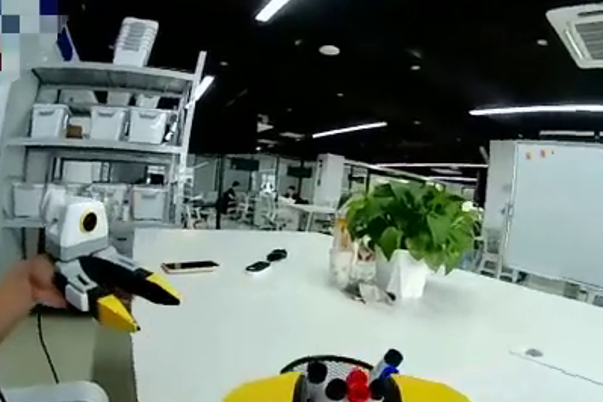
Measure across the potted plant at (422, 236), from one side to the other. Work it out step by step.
Physical size ≈ 23.7 cm
Edge pixels: (392, 183), (439, 267)
Apparent size = sqrt((439 - 392)^2 + (267 - 183)^2) = 96 px
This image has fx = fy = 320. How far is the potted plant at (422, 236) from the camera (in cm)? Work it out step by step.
Distance = focal length * physical size / apparent size = 320 * 23.7 / 96 = 79.0 cm
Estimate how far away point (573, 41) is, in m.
1.592
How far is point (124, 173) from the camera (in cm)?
451.8
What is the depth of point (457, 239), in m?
0.749
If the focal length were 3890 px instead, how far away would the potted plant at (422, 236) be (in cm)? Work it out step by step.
Distance = focal length * physical size / apparent size = 3890 * 23.7 / 96 = 960.3 cm
